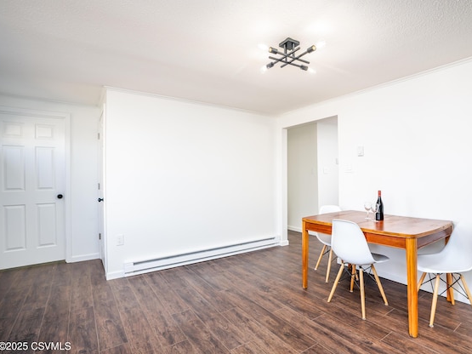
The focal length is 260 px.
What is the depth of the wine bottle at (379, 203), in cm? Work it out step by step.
Edge pixels: (379, 190), (379, 221)
Actual size ~ 31.6 cm
Apparent size = 221 - 190 = 31 px
Depth = focal length * actual size / apparent size = 260 * 31.6 / 31 = 265.0 cm
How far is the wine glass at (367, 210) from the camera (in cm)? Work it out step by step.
Edge pixels: (367, 201), (368, 219)
Actual size ~ 18.5 cm
Apparent size = sqrt((368 - 367)**2 + (219 - 201)**2) = 18 px
Depth = focal length * actual size / apparent size = 260 * 18.5 / 18 = 267.2 cm
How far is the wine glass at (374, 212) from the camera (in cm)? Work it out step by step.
Edge pixels: (375, 203), (374, 220)
Actual size ~ 20.6 cm
Apparent size = sqrt((375 - 374)**2 + (220 - 203)**2) = 17 px
Depth = focal length * actual size / apparent size = 260 * 20.6 / 17 = 315.1 cm
